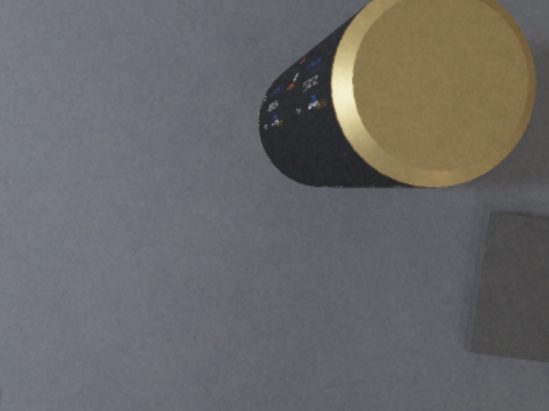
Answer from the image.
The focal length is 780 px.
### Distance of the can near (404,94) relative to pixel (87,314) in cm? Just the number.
17.7

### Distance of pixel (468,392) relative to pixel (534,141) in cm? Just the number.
11.1

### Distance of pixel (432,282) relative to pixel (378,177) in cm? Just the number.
14.3

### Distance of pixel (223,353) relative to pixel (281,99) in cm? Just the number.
11.7

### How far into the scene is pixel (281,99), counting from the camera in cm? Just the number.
27.2

